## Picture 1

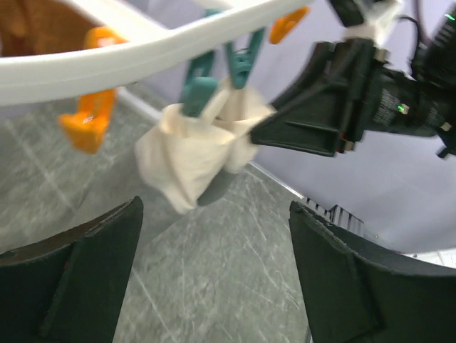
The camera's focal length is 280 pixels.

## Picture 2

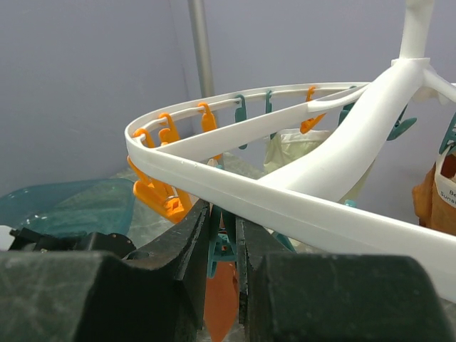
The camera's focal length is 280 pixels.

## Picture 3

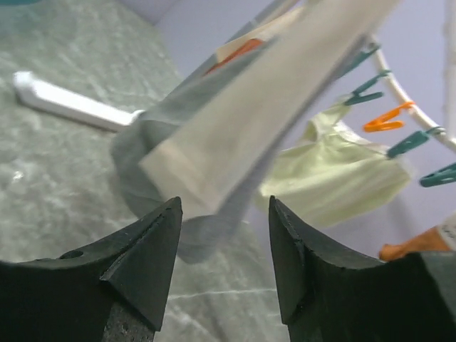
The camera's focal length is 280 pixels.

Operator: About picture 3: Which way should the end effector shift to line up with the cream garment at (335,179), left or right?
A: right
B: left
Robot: A
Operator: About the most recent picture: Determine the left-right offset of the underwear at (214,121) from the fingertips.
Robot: 0.007 m left.
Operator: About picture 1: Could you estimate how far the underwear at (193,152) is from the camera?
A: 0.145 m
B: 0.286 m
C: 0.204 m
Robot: C
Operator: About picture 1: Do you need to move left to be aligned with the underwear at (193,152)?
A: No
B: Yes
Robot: B
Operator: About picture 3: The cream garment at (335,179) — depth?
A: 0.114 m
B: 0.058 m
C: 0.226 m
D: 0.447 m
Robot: D
